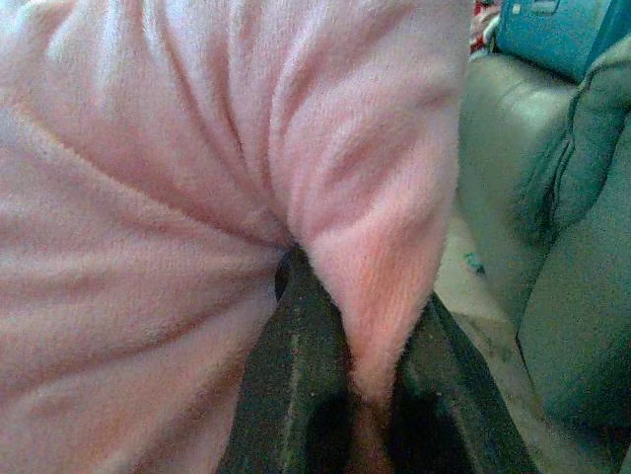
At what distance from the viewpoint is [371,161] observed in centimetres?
6.7

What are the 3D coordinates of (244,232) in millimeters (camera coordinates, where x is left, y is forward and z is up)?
(17, 94, 1)

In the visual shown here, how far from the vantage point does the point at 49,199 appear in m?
0.090

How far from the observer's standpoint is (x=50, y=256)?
0.089 metres

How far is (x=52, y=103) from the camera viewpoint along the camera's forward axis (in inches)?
3.57

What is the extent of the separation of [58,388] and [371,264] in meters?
0.071

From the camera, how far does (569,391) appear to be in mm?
523

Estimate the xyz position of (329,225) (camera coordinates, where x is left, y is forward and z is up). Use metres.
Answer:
(-0.002, 0.071, 0.002)

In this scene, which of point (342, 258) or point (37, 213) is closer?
point (342, 258)

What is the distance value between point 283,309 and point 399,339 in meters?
0.020

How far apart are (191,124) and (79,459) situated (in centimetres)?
7.3

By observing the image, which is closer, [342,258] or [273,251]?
[342,258]

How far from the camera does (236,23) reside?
3.06 inches

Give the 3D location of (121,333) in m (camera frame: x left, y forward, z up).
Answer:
(0.042, 0.085, -0.021)

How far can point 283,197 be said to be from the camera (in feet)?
0.272

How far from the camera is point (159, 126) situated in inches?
3.49

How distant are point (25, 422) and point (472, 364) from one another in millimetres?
88

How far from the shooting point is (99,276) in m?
0.087

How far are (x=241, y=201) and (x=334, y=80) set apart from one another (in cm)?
3.5

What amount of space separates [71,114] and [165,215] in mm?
31

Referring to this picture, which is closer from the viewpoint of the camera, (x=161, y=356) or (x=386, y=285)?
(x=386, y=285)
